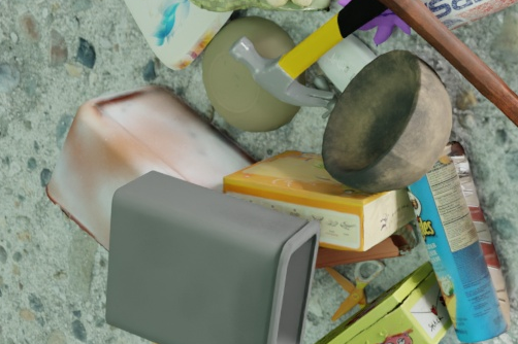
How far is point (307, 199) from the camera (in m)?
1.105
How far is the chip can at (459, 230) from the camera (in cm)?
110.1
